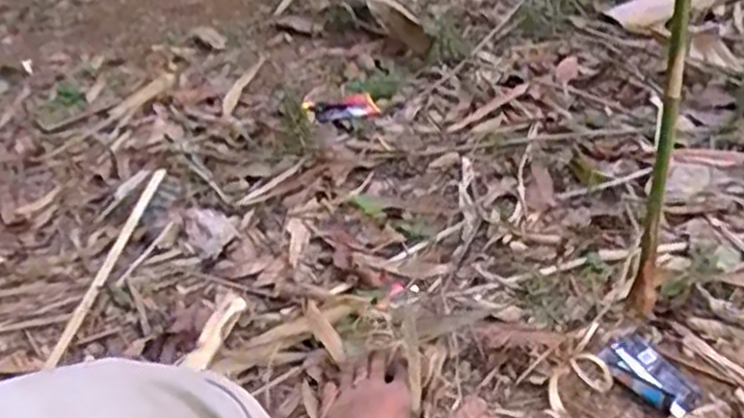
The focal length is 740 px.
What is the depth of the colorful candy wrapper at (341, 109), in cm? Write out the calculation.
Edge pixels: (306, 114), (377, 104)
Actual size: about 12.3 cm
Size in the image = sqrt((377 - 306)^2 + (114 - 104)^2) = 72 px
Distance = focal length * actual size / size in the image = 740 * 12.3 / 72 = 126.4 cm
